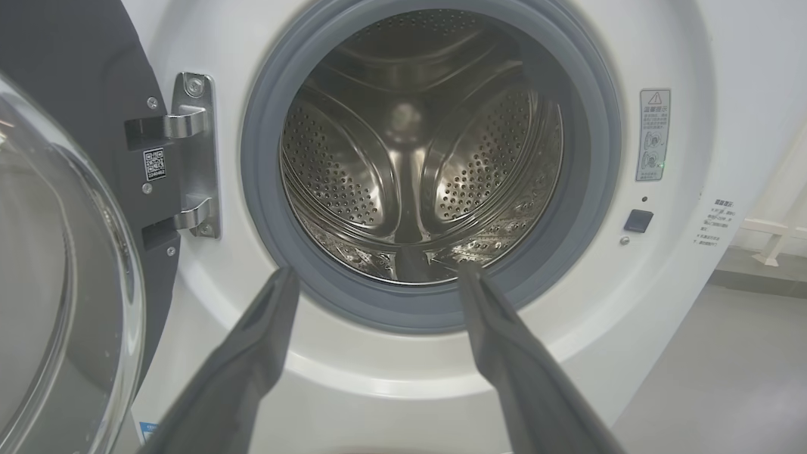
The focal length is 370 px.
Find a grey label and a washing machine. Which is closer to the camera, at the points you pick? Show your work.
Grey label: pixel (656, 97), depth ≈ 30.1 cm
Washing machine: pixel (390, 111), depth ≈ 62.6 cm
Compare the depths: 30.1 < 62.6
Closer: grey label
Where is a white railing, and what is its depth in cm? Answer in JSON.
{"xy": [786, 217], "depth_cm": 131.2}
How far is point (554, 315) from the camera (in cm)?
40.0
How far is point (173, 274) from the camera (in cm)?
29.1
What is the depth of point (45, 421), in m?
0.196
